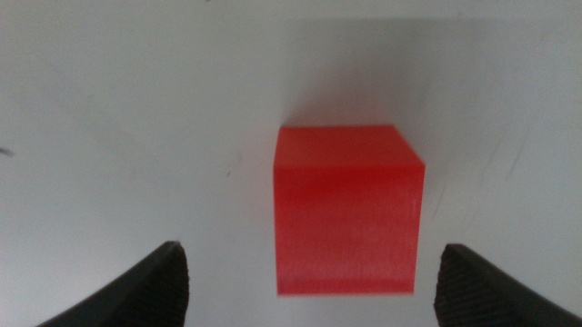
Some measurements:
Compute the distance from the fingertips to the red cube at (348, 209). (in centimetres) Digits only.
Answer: 2.4
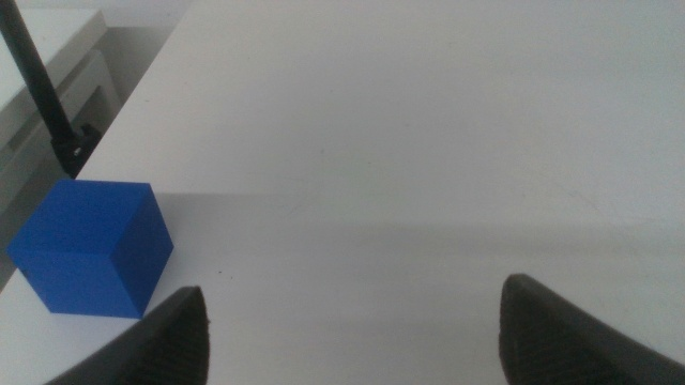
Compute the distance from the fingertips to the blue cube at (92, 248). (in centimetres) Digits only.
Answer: 14.8
